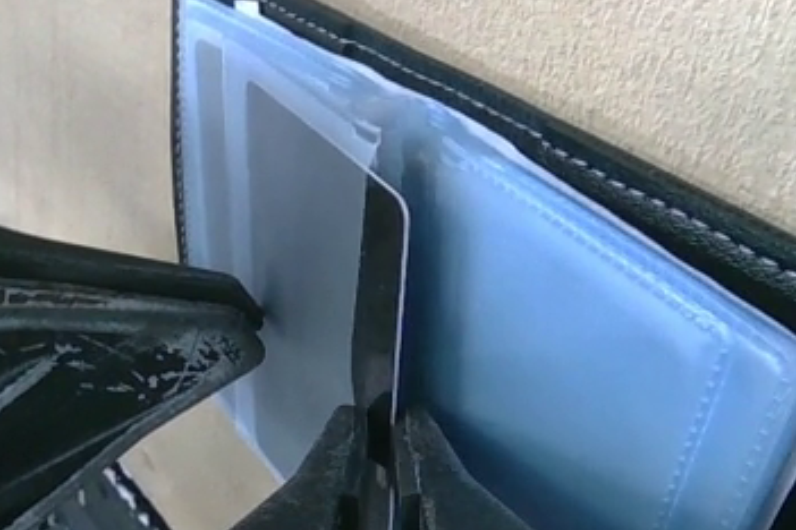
With respect to the fingers, the card holder at x=642, y=451 is located on the right.
